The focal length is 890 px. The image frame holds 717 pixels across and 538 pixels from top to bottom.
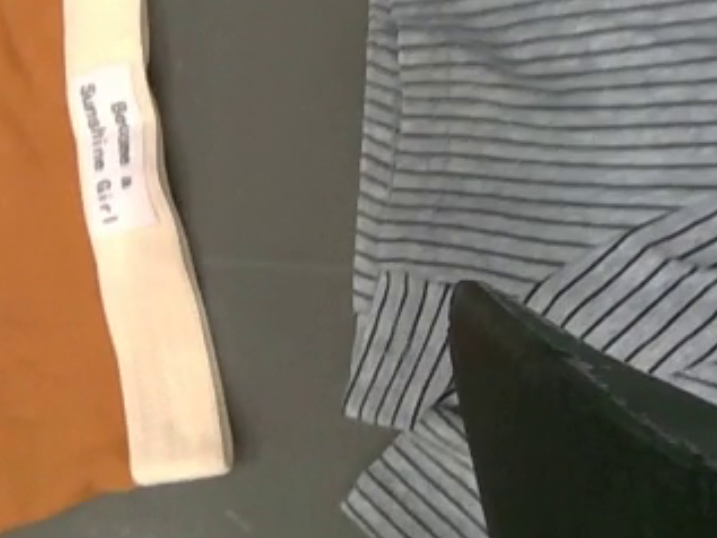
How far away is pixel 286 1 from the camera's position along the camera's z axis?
305 millimetres

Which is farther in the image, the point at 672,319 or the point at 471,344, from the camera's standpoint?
the point at 672,319

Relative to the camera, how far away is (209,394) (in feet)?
1.020

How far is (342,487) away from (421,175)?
0.106 metres

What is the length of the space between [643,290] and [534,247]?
3.2 cm

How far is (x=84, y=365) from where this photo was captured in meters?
0.326

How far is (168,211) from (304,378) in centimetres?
7.6

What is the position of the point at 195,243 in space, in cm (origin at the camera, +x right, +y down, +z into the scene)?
(-5.9, -0.9, 31.7)

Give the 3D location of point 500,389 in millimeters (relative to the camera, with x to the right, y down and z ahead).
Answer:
(19, 16, 127)

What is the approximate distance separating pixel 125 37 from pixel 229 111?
0.163 feet

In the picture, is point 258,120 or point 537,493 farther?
point 258,120

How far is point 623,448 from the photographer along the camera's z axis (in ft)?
0.300

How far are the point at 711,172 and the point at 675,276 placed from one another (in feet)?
0.103

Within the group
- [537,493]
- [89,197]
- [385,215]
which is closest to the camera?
[537,493]

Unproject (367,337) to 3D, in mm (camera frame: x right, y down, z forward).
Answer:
(2, 22, 293)

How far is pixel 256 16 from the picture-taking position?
30.8 centimetres

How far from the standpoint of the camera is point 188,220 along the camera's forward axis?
31.8 centimetres

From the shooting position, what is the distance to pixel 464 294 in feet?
0.482

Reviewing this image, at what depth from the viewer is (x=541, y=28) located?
28.0 centimetres

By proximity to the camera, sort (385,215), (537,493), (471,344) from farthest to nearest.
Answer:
(385,215) > (471,344) > (537,493)

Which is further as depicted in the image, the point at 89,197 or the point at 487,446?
the point at 89,197

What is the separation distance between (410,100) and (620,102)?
0.205 feet

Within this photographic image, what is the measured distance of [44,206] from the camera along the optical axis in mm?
330
